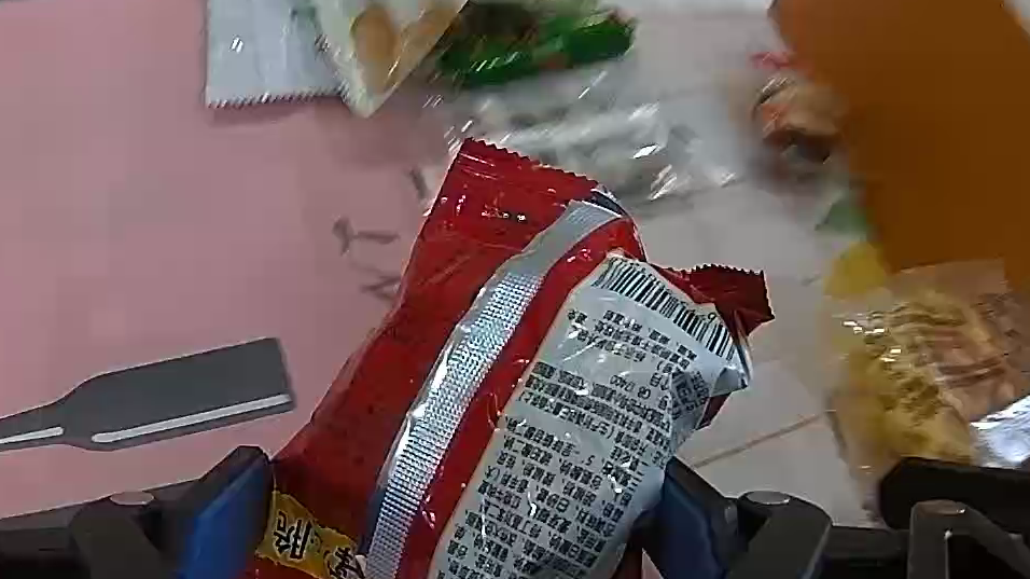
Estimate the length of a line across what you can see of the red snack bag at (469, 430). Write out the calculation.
Real span ≈ 5.6 cm
Endpoints: (337, 379), (655, 502)
Span in pixels = √((655 − 337)² + (502 − 379)²) = 341 px
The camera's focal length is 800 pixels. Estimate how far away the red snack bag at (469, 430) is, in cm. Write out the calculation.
Depth = focal length × real span / span in pixels = 800 × 5.6 / 341 = 13.1 cm
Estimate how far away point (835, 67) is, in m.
0.321
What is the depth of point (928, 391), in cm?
15.8
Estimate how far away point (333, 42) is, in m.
0.274
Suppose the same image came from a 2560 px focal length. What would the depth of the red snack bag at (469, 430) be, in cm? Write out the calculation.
Depth = focal length × real span / span in pixels = 2560 × 5.6 / 341 = 42.0 cm
